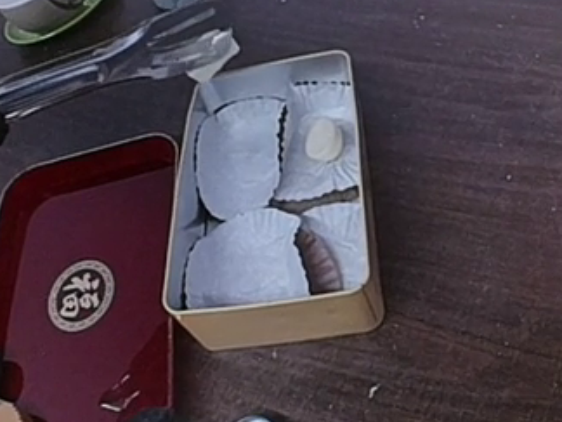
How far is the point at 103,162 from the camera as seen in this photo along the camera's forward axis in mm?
460

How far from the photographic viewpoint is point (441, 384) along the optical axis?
0.972ft

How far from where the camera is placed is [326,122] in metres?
0.401

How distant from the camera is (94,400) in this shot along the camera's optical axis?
34.8cm

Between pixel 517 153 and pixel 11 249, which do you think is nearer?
pixel 517 153

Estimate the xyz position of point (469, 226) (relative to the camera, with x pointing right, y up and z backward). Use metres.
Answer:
(0.114, -0.011, -0.347)

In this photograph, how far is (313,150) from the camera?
0.395 metres

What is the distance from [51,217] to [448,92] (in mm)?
326

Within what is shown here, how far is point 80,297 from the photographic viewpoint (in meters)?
0.397

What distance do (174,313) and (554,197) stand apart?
23.6 cm

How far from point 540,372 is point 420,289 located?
0.085 m

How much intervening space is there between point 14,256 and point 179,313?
20.2cm

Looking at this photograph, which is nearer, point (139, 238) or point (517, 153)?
point (517, 153)

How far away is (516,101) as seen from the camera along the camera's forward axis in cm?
39.2

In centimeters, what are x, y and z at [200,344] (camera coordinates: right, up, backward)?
(-5.0, -8.1, -35.4)

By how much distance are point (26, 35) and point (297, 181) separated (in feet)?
1.393

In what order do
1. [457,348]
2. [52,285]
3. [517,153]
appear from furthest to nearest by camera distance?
1. [52,285]
2. [517,153]
3. [457,348]

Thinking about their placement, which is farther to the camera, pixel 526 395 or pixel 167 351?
pixel 167 351

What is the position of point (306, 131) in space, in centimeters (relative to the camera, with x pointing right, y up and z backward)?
(1.7, 5.5, -40.8)

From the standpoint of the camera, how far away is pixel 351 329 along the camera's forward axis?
32.2cm

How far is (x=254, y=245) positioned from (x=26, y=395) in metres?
0.188

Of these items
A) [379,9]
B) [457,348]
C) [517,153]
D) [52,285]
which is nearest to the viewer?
[457,348]

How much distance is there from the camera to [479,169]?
0.368 meters
